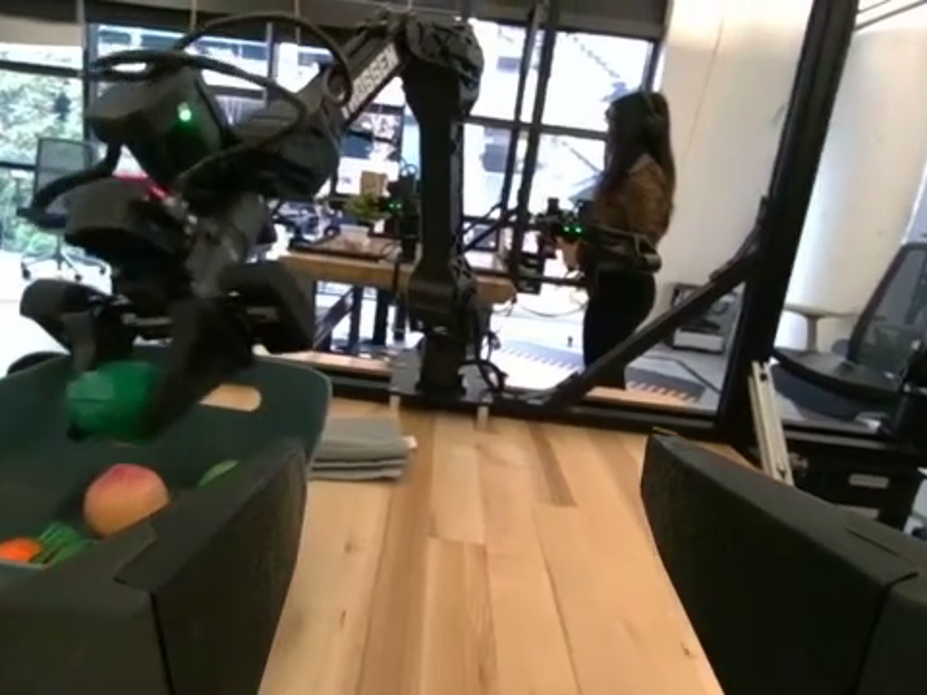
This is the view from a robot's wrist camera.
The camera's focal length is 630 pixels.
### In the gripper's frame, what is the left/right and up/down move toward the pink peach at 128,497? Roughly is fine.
20 cm left; 17 cm down.

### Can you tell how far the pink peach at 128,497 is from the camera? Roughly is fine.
41 cm.

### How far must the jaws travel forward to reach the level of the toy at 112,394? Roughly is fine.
21 cm.

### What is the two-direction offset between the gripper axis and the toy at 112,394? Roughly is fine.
17 cm left; 8 cm down.

